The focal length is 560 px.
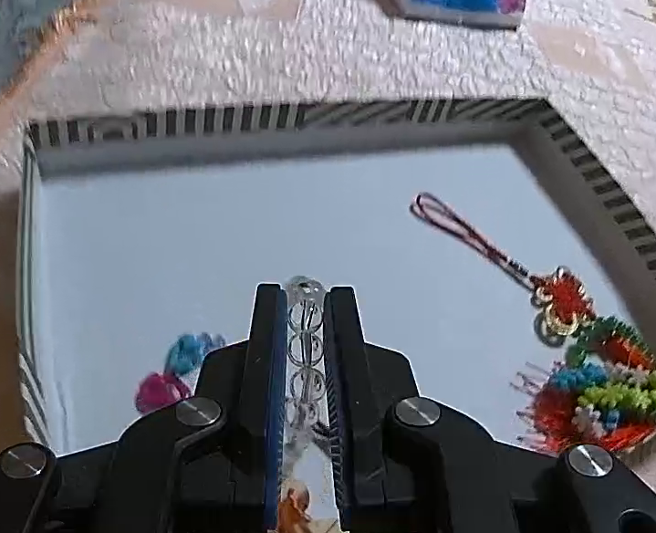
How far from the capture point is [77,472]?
0.233 feet

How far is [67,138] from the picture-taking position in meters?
0.256

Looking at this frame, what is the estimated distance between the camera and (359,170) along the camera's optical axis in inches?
12.80

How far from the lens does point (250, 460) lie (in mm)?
76

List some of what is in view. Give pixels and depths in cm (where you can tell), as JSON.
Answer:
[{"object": "clear bead bracelet", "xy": [304, 351]}, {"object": "shallow striped-rim tray", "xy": [612, 194], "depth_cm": 32.3}]

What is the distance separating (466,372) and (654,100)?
0.423 m

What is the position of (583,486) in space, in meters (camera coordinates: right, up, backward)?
(0.033, -0.030, -0.065)

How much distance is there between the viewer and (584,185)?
0.339 metres

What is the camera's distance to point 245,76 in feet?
1.190

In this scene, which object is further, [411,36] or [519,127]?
[411,36]

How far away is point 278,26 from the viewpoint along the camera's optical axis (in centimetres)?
41.1

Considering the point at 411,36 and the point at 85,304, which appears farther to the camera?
the point at 411,36

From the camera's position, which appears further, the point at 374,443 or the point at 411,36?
the point at 411,36

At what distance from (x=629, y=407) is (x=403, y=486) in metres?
0.223

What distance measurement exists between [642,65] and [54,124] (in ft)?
1.998

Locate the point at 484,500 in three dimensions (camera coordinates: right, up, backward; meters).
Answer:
(0.019, -0.030, -0.065)

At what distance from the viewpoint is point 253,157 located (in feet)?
1.014

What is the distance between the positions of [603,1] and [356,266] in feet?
2.098
